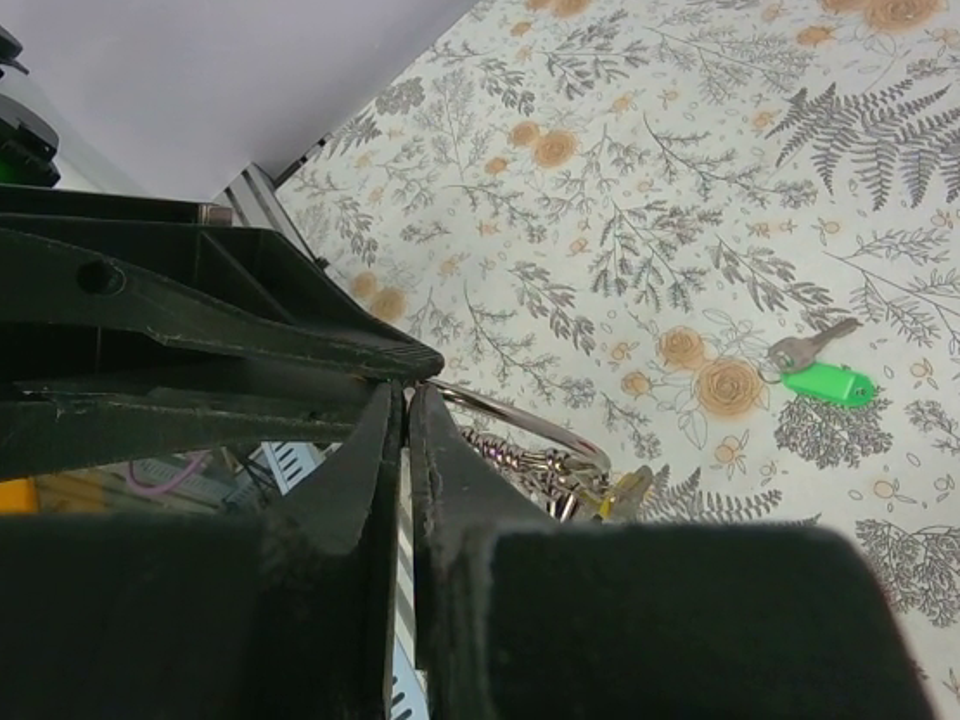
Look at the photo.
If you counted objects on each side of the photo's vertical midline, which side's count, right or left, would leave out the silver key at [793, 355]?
left
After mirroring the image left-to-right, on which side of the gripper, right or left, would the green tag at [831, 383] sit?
left
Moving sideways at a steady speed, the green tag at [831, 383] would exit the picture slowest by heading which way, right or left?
left
